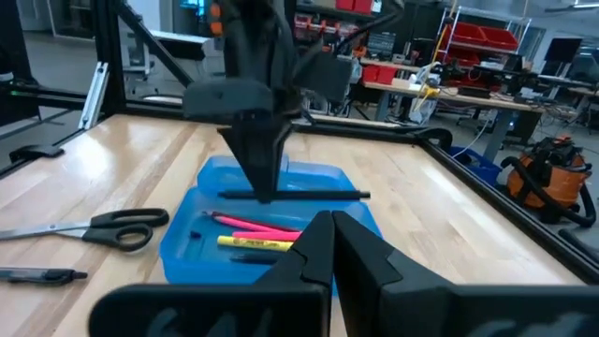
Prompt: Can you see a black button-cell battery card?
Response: No.

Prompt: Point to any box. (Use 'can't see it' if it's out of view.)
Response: (187, 233)

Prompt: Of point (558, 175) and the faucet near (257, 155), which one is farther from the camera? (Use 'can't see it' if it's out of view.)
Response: can't see it

